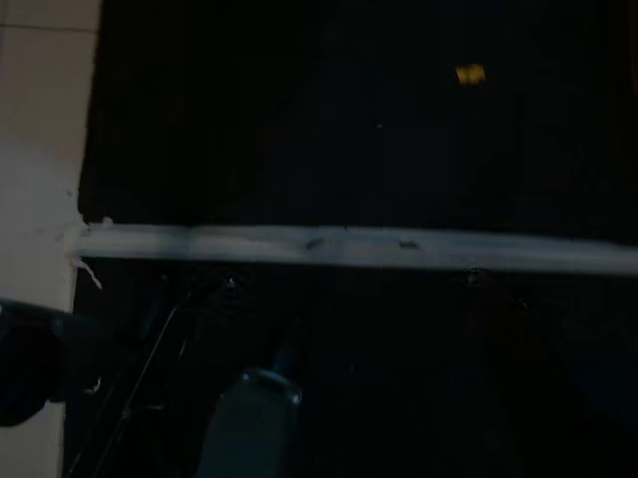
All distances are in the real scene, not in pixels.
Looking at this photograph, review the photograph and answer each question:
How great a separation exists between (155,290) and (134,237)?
0.307ft

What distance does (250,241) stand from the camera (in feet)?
2.105

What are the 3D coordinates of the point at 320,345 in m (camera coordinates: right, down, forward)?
(0.002, 0.172, 0.628)

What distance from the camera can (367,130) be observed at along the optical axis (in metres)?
0.653

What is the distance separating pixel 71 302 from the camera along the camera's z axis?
2.150ft

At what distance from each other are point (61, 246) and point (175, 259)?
193 mm

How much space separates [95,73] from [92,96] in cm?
4.6

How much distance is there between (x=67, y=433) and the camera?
634 mm

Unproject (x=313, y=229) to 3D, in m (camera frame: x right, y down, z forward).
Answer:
(-0.009, -0.008, 0.639)

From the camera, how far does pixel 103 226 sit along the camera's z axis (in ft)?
2.157

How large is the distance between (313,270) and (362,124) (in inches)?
9.76

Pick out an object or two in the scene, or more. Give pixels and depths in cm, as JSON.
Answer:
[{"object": "yellow scrap", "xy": [470, 73], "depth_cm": 66.1}]

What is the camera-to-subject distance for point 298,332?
0.518m

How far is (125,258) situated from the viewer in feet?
2.145

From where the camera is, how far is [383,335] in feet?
2.050
